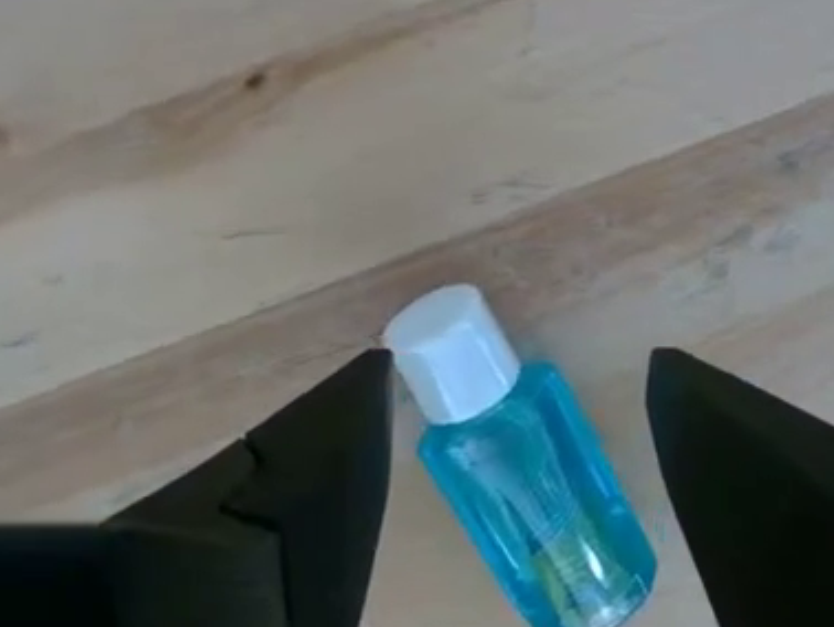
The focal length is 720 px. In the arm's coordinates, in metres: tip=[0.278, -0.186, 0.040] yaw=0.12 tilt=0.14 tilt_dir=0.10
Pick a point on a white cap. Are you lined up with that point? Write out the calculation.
White cap: pixel (453, 356)
Going straight down, the gripper lands at: (466, 253)
Error right in the image ≈ -0.006 m
Error up in the image ≈ -0.011 m
Image right, in the arm's axes = (cos(yaw), sin(yaw)) = (cos(0.12), sin(0.12)) = (0.993, 0.120)
Image up, in the arm's axes = (-sin(yaw), cos(yaw)) = (-0.120, 0.993)
Move = error right × image right + error up × image up = -0.006 × (0.993, 0.120) + (-0.011) × (-0.120, 0.993) = (-0.005, -0.012) m
New position = tip + move = (0.278, -0.186) + (-0.005, -0.012) = (0.273, -0.198) m
Distance to move = √((-0.005)² + (-0.012)²) = 0.013 m
Lined up (within 0.02 m)? 0.013 < 0.02, so yes
